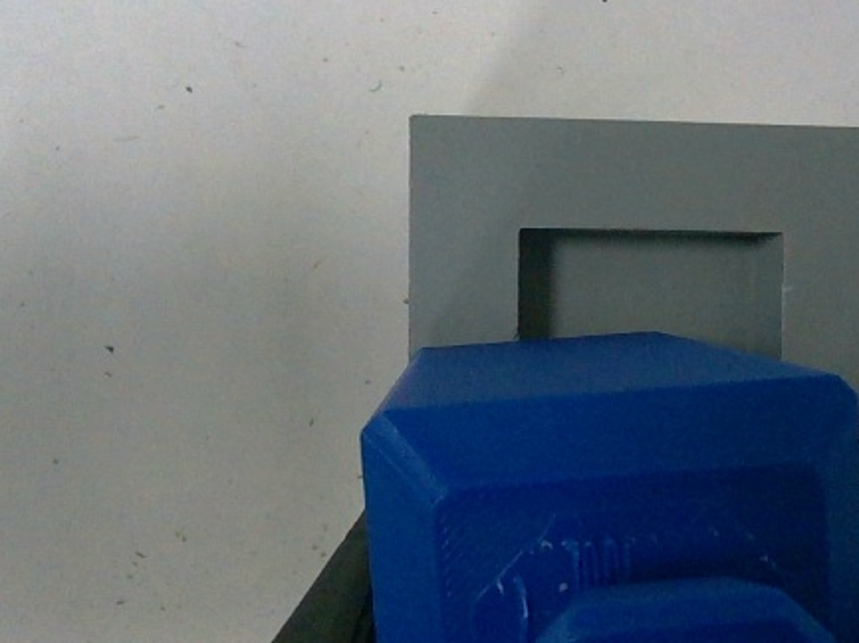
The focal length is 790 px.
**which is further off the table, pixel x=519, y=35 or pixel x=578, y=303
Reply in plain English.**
The one that's higher is pixel x=578, y=303.

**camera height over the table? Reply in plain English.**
The lens's height over the table is 223 millimeters.

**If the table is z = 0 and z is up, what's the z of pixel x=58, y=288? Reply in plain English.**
Measured up from the table, pixel x=58, y=288 is at 0 millimeters.

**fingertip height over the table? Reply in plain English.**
The fingertips are 124 millimeters off the table.

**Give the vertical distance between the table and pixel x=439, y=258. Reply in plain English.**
Pixel x=439, y=258 is 76 millimeters above the table.

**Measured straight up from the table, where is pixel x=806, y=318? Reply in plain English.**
Pixel x=806, y=318 is 77 millimeters above the table.

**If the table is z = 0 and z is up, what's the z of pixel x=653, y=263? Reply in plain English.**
Measured up from the table, pixel x=653, y=263 is at 67 millimeters.

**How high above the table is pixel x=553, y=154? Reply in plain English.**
Measured up from the table, pixel x=553, y=154 is at 78 millimeters.

